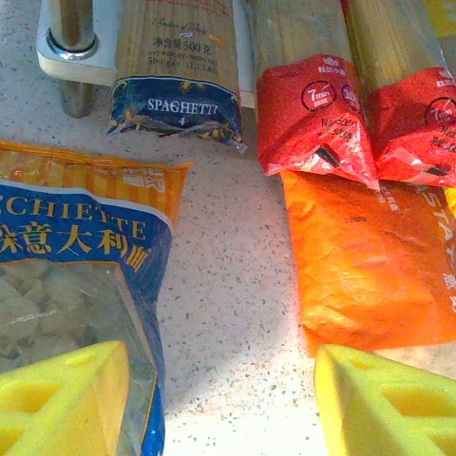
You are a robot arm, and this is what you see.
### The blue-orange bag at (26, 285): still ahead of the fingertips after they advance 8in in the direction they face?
No

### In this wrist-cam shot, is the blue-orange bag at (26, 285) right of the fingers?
No

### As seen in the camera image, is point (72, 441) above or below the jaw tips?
Below

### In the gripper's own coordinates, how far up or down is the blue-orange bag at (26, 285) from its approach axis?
1.5in down

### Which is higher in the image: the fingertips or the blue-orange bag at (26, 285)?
The blue-orange bag at (26, 285)

